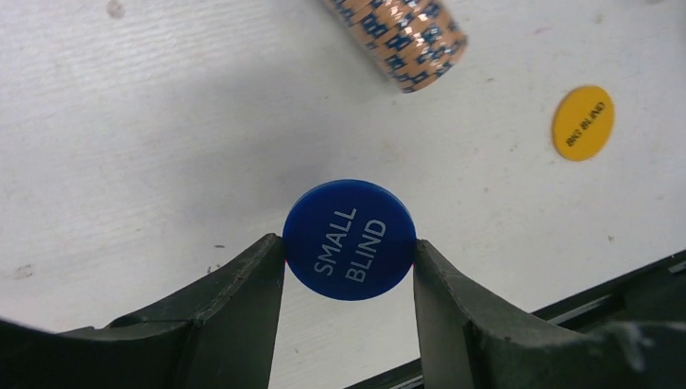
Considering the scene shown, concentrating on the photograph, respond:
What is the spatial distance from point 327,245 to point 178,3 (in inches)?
4.97

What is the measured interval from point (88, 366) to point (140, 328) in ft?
0.061

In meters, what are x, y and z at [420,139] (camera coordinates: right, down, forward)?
(0.044, -0.031, 0.231)

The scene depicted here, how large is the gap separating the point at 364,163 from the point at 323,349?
0.120m

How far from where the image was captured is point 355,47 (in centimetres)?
20.7

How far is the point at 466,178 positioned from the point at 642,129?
0.140m

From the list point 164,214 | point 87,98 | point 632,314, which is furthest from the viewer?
point 632,314

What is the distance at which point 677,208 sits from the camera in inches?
12.04

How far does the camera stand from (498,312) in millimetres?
79

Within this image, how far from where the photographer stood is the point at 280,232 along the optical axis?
22.5 cm

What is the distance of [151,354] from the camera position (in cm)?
5.6

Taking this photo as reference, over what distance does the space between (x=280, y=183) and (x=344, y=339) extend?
0.362ft

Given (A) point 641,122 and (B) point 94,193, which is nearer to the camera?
(B) point 94,193

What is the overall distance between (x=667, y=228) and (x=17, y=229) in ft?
1.388

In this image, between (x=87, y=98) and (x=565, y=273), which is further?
(x=565, y=273)

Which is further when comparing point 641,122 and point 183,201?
point 641,122

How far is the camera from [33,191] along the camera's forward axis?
0.188 metres

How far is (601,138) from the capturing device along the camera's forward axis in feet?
0.862

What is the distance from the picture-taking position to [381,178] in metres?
0.231

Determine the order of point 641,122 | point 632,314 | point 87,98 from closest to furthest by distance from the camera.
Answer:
1. point 87,98
2. point 641,122
3. point 632,314

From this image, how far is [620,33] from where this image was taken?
0.808 ft

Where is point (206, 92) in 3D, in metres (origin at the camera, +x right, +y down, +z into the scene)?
(-0.064, -0.048, 0.195)

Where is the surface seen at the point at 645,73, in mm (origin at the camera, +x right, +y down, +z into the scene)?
(201, -80, 260)
